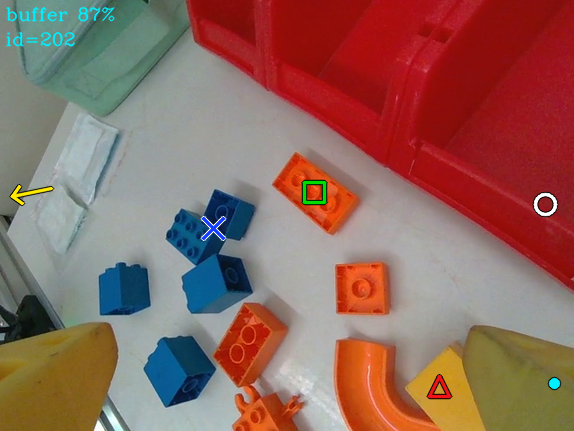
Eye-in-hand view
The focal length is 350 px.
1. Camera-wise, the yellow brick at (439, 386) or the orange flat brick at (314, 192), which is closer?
Looking at the yellow brick at (439, 386) and the orange flat brick at (314, 192), the camera sits closer to the yellow brick.
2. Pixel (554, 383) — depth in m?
The camera sees pixel (554, 383) at a depth of 0.064 m.
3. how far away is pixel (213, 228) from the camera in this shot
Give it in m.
The estimated depth of pixel (213, 228) from the camera is 0.284 m.
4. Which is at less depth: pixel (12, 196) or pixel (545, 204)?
From the camera's viewpoint, the closer of pixel (12, 196) and pixel (545, 204) is pixel (545, 204).
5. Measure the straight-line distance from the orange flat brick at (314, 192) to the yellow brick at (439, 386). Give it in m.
The straight-line distance between the orange flat brick at (314, 192) and the yellow brick at (439, 386) is 0.145 m.
